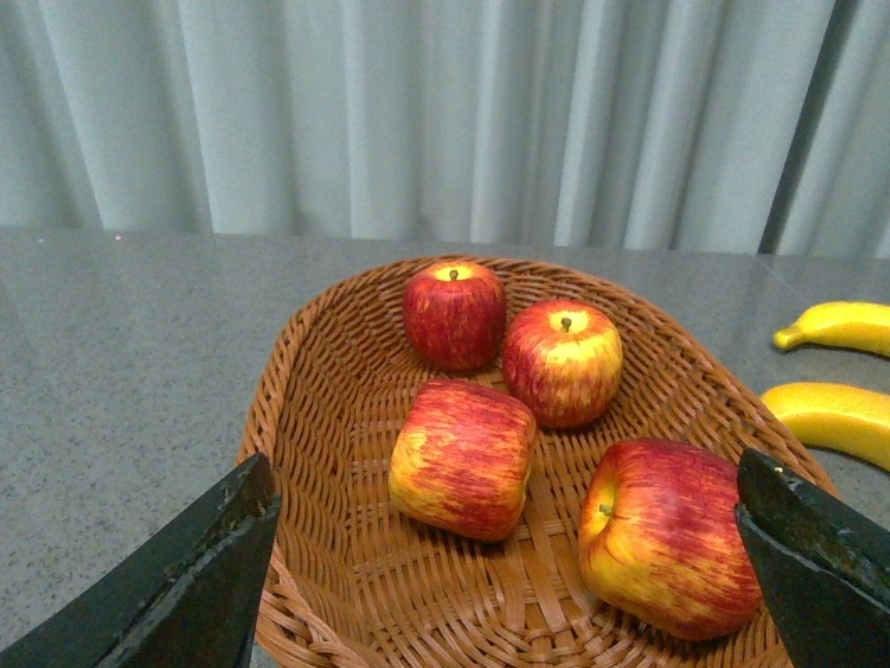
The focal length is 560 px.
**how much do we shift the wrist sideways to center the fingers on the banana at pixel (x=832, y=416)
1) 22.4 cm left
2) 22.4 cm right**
2

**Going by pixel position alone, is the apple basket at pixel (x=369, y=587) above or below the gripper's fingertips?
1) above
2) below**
2

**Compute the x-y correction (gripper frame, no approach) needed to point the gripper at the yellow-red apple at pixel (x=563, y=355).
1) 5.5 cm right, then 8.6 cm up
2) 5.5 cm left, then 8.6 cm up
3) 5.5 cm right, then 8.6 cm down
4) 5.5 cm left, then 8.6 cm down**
3

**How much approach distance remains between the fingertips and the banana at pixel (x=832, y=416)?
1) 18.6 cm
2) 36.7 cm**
1

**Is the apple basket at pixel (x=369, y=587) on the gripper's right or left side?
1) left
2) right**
1

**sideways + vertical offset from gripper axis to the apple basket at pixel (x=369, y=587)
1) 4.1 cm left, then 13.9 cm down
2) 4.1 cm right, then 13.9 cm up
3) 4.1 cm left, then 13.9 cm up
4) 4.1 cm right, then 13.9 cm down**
1

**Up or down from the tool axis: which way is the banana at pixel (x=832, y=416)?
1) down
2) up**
1

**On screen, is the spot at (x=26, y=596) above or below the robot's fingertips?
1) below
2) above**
1

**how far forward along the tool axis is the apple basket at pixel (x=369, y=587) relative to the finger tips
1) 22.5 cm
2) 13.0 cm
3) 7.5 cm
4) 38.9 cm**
3

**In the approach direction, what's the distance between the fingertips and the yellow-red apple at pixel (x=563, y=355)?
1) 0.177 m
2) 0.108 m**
1

